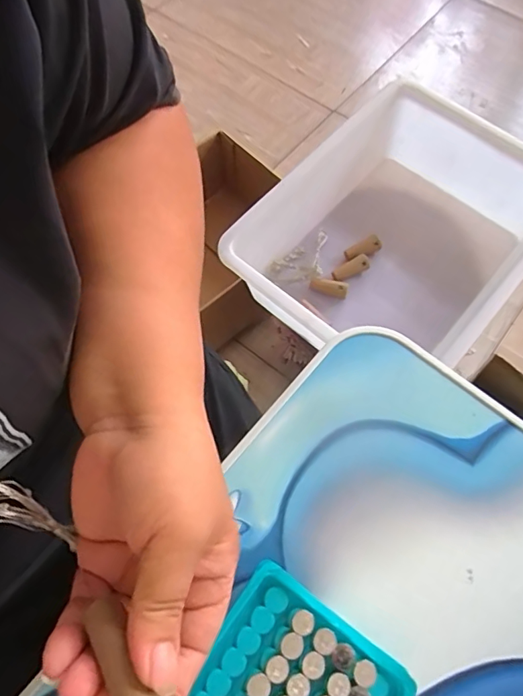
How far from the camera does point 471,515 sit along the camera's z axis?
0.906 feet

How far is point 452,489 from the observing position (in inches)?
11.09

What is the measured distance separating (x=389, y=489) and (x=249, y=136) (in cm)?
97.5

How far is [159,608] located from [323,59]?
1.266 m

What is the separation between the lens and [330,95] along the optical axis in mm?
1130

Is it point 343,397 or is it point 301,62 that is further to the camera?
point 301,62

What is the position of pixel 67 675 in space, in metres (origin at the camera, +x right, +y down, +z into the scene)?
(-0.075, 0.128, 0.192)

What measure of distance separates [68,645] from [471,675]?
20.3 cm

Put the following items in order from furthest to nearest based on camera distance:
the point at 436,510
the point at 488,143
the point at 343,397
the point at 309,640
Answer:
the point at 488,143 > the point at 343,397 > the point at 436,510 > the point at 309,640

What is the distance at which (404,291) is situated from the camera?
627 mm

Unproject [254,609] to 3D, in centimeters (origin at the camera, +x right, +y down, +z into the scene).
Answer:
(-0.3, 13.7, 25.1)

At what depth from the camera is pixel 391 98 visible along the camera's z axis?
2.119ft

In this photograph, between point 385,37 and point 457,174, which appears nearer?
point 457,174

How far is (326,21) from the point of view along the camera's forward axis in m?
1.242

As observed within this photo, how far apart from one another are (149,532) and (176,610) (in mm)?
33

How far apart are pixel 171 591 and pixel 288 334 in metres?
0.519

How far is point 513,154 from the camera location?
58.5 cm

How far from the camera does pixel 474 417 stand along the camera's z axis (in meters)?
0.299

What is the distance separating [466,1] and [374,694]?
1630 mm

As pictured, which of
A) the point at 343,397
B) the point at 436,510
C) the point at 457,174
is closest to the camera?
the point at 436,510

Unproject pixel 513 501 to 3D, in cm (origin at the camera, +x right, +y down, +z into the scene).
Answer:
(15.2, 9.2, 27.9)

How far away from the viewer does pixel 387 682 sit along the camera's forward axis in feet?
0.772

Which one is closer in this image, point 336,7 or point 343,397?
point 343,397
